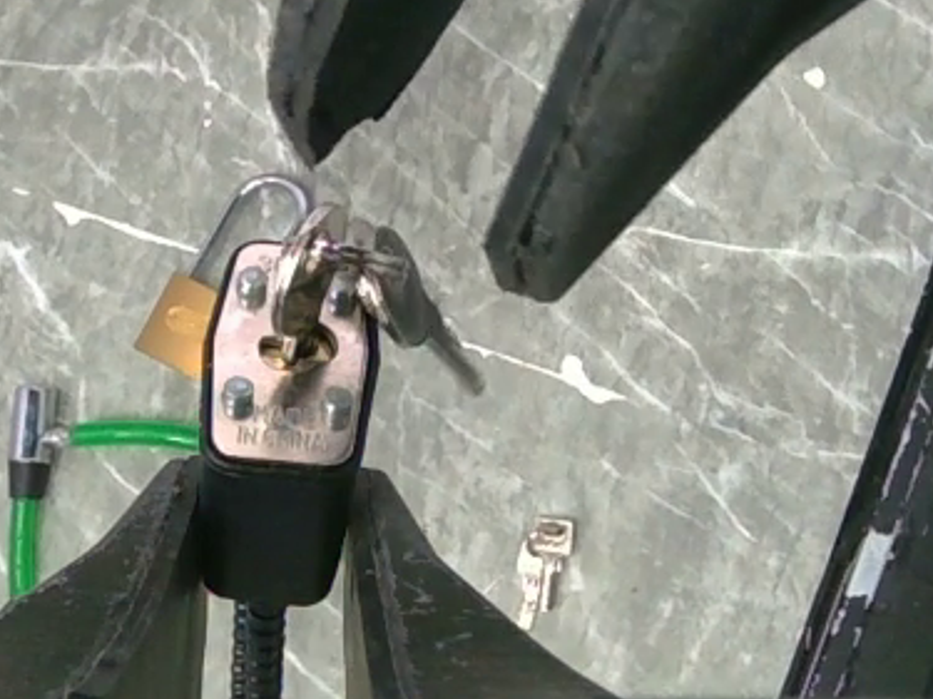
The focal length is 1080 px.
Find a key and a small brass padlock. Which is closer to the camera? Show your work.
Key: at (396, 294), depth: about 12.3 cm
Small brass padlock: at (175, 329), depth: about 54.9 cm
Comparison: 12.3 < 54.9
Closer: key
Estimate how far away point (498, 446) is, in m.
0.50
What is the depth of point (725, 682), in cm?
45.1
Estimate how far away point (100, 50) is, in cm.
61.9
